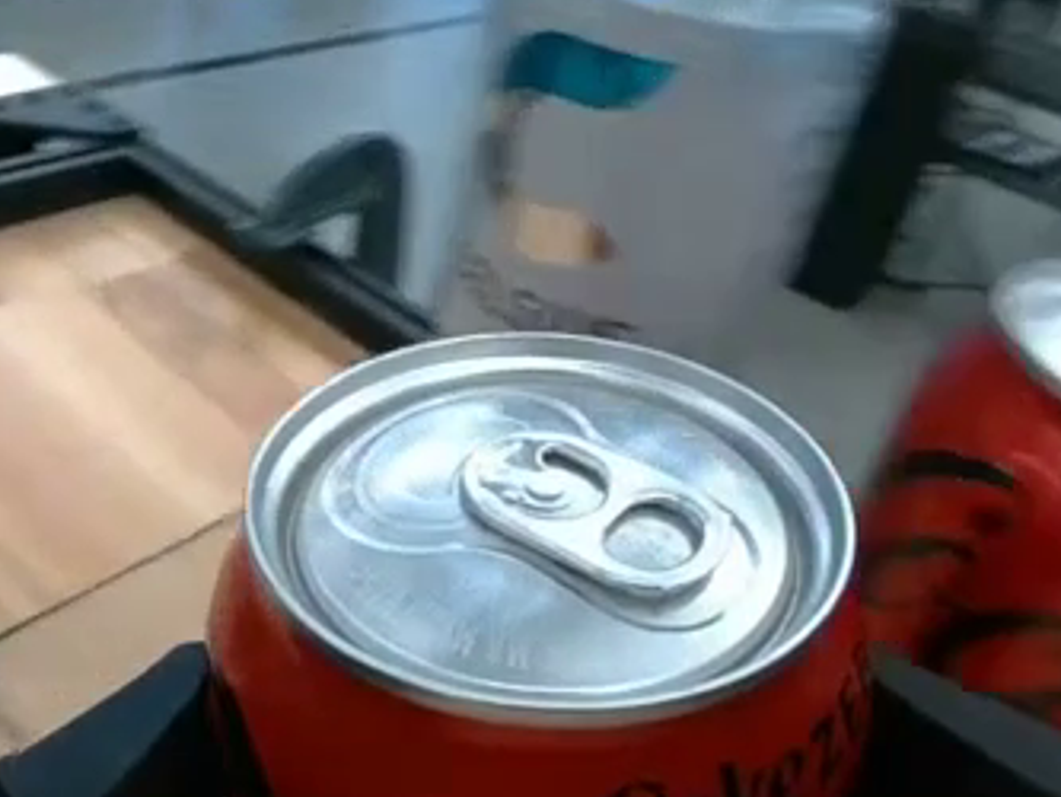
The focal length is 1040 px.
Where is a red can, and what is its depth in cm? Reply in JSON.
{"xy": [543, 722], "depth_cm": 8.0}
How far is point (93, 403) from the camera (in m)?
0.367
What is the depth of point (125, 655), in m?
0.230
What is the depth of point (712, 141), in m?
0.147
